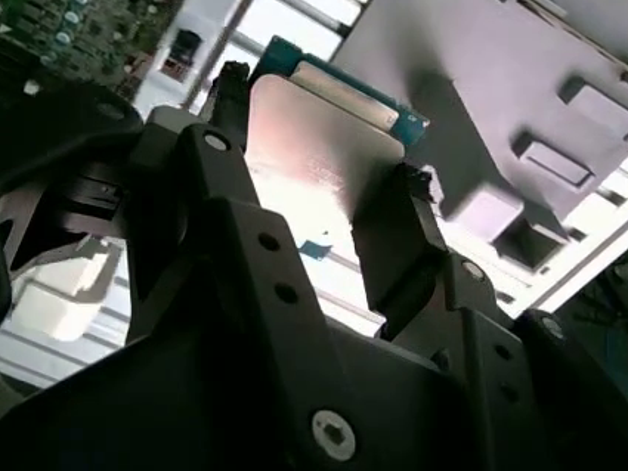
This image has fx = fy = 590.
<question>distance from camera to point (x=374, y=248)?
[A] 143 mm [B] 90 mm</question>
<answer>[A] 143 mm</answer>
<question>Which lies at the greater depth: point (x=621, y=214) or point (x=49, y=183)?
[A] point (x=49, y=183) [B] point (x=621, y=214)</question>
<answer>[B] point (x=621, y=214)</answer>
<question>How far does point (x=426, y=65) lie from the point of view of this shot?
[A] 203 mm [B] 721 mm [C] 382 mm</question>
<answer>[C] 382 mm</answer>
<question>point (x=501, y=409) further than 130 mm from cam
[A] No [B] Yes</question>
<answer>[A] No</answer>
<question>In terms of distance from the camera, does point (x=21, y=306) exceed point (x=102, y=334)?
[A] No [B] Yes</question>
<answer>[A] No</answer>
